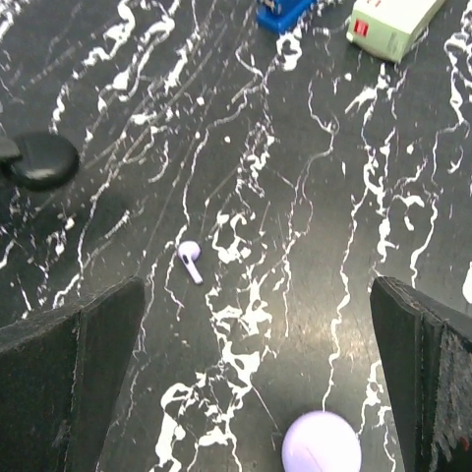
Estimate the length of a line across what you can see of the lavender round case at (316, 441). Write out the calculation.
Real size ≈ 4.7 cm
Opposite edges: (283, 441), (359, 441)
Size in pixels = 359 - 283 = 76 px
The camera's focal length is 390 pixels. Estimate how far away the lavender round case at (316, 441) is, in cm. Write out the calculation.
Distance from the camera = focal length · real size / size in pixels = 390 · 4.7 / 76 = 24.1 cm
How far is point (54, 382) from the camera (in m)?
0.086
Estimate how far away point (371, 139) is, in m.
0.331
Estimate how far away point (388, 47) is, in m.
0.342
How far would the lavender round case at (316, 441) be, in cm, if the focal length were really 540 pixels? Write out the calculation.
Distance from the camera = focal length · real size / size in pixels = 540 · 4.7 / 76 = 33.4 cm
